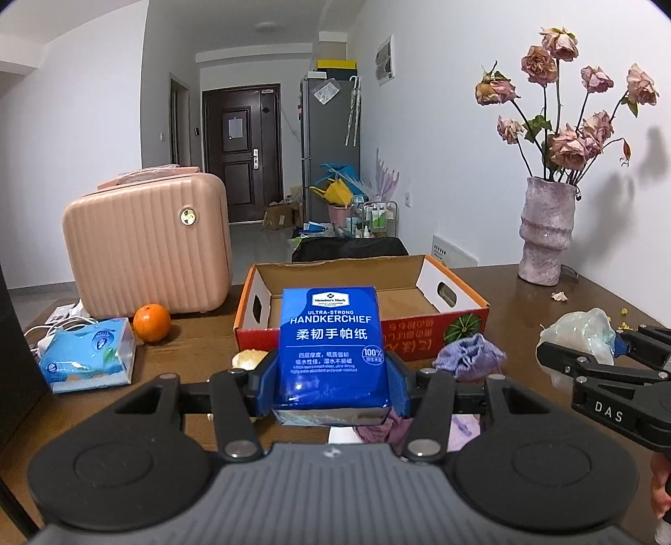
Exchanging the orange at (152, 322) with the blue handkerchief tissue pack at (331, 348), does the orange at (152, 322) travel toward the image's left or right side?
right
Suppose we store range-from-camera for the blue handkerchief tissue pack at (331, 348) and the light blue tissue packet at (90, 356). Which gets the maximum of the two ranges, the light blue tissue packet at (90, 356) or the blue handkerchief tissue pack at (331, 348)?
the light blue tissue packet
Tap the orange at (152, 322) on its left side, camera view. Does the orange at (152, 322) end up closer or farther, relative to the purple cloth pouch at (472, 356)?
closer
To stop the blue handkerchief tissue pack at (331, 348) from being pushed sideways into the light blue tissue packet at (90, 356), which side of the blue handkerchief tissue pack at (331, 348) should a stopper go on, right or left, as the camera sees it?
left
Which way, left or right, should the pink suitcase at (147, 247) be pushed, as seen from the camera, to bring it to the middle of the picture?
right
